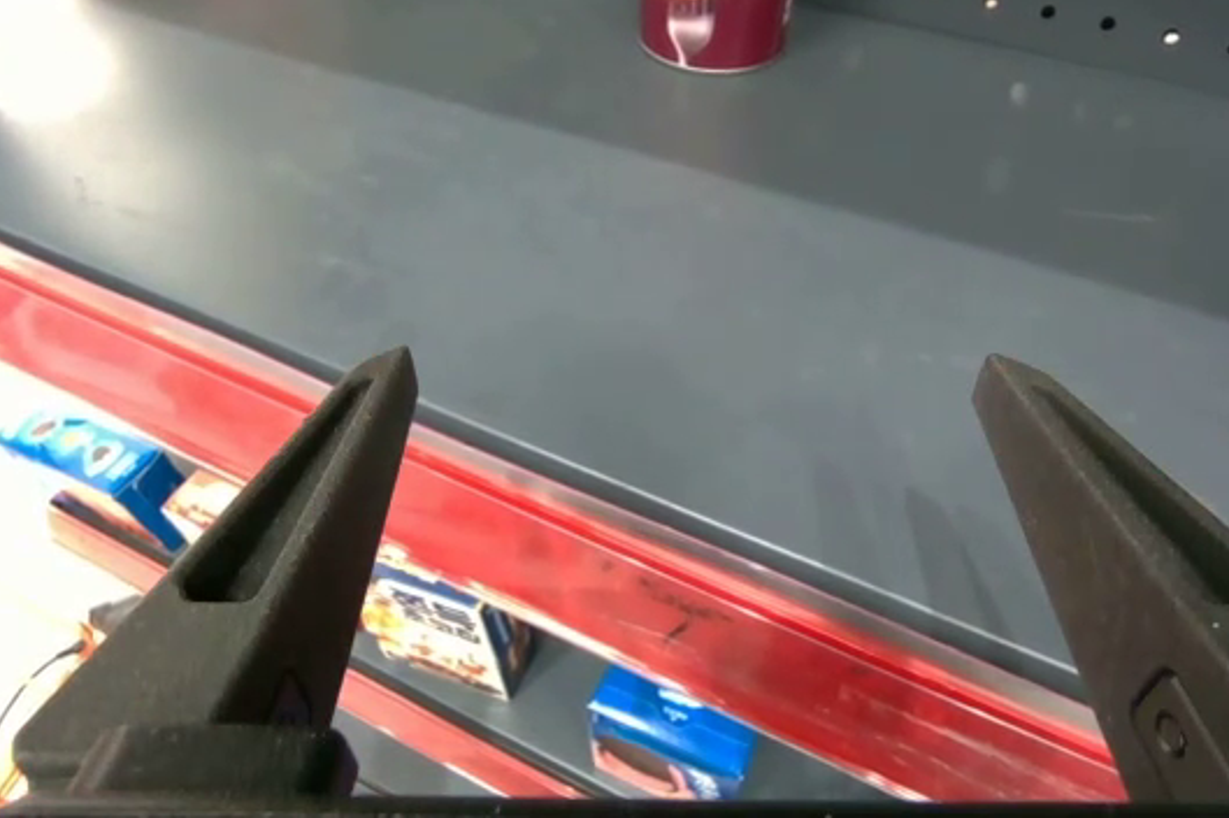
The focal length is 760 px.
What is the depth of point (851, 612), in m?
0.183
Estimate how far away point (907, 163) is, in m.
0.288
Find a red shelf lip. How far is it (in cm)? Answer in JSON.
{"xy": [911, 714], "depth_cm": 18.1}
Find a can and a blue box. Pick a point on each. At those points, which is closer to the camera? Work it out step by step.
Can: pixel (714, 24), depth: about 31.3 cm
Blue box: pixel (674, 747), depth: about 40.9 cm
Comparison: 31.3 < 40.9
Closer to the camera: can
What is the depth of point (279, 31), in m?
0.341
